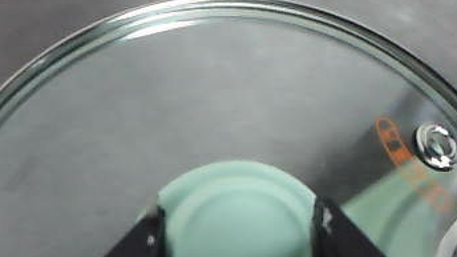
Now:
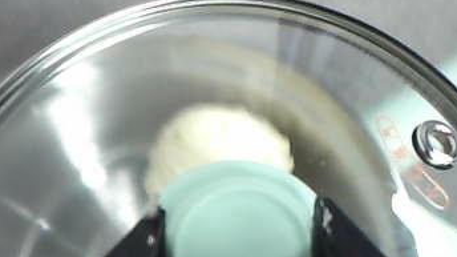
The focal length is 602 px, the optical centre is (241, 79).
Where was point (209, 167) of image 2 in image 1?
moved
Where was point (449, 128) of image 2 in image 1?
moved
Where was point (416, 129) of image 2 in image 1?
moved
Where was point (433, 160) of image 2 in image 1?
moved
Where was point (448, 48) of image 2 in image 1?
out of view
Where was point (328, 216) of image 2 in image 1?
on the gripper
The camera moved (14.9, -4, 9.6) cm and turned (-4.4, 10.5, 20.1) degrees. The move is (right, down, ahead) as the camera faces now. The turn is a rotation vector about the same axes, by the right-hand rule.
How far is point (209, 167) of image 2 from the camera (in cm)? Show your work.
In image 1: it moved, so can't triangulate
Depth by eye: about 11.7 cm
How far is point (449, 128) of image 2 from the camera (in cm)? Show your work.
In image 1: it moved, so can't triangulate
Depth by eye: about 16.8 cm
